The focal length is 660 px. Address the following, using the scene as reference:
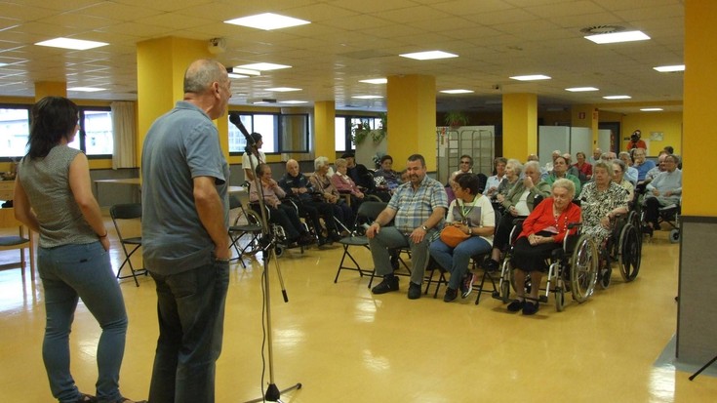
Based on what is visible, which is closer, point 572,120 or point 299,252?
point 299,252

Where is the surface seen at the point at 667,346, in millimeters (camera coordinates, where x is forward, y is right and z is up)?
(4238, 1973, -927)

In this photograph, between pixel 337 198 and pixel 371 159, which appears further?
pixel 371 159

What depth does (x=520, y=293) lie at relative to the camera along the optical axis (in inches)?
205

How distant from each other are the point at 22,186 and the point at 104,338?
2.59ft

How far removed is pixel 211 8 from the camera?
19.7 feet

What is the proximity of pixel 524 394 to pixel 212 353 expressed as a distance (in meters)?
1.74

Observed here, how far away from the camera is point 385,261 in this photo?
5934mm

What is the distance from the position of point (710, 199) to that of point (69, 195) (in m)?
3.40

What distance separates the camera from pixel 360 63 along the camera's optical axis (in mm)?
9898

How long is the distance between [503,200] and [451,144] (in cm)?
890

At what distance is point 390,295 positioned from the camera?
229 inches

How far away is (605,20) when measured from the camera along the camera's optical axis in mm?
6750

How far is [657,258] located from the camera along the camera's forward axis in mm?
7652

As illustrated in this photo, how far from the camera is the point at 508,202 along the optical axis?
6.36 metres

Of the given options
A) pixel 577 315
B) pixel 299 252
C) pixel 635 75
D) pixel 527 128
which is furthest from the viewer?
pixel 527 128

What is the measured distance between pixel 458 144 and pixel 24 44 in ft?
32.3

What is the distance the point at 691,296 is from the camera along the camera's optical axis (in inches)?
153

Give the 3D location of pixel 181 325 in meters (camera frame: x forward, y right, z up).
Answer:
(2.56, -0.68, -0.48)

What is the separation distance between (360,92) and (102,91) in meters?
5.48

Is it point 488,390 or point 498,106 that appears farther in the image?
point 498,106

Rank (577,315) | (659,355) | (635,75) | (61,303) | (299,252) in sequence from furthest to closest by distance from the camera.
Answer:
(635,75) > (299,252) > (577,315) > (659,355) > (61,303)

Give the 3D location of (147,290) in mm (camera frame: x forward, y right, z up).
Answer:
(6156, -1952, -823)
